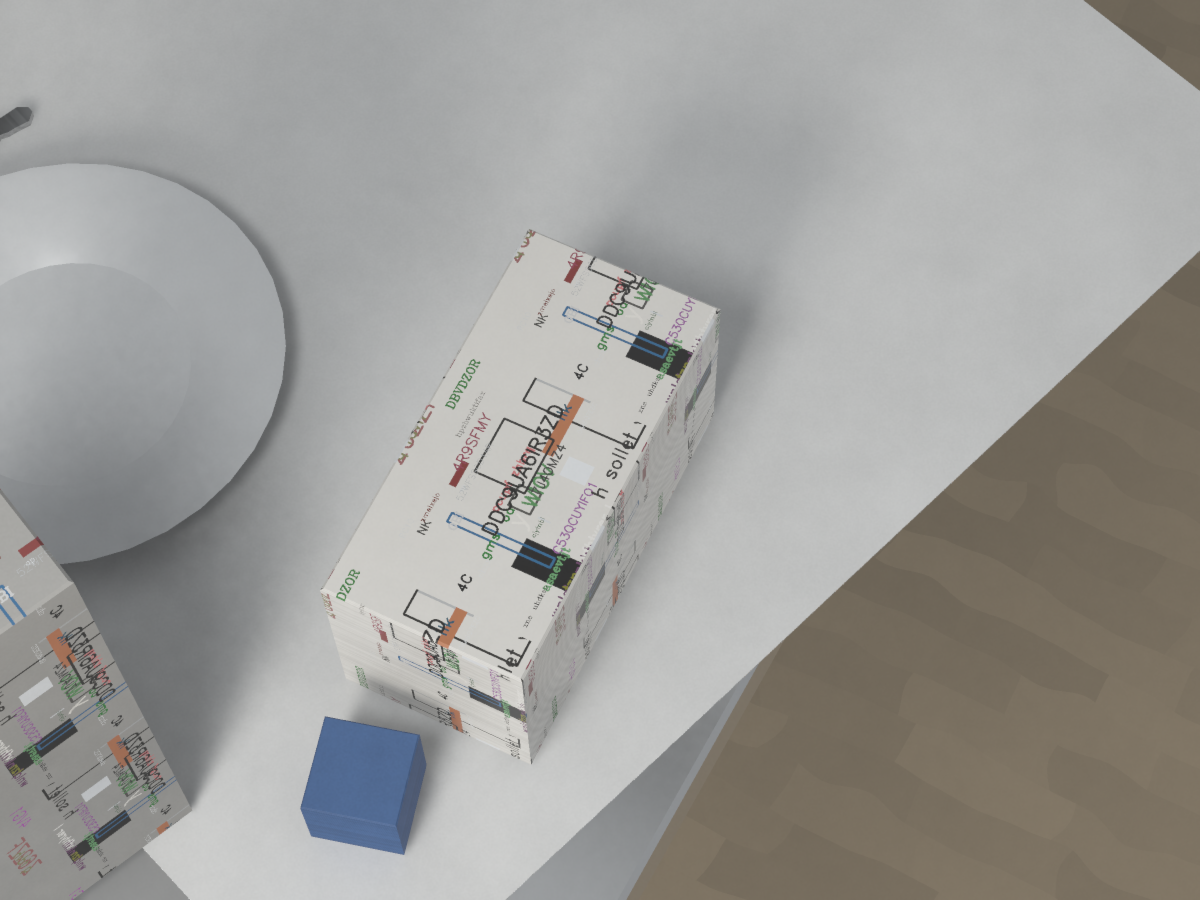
Along the camera's viewing axis, the cube at pixel [364, 785] is 72.4 cm out.
The spot at [403, 623] is at a depth of 69.8 cm.
From where the picture was taken, the spot at [1160, 273] is about 82.6 cm away.
The z-distance from the camera to the box at pixel [525, 495] is 71.5 cm.
The scene depth at the spot at [945, 545] is 180.0 cm.
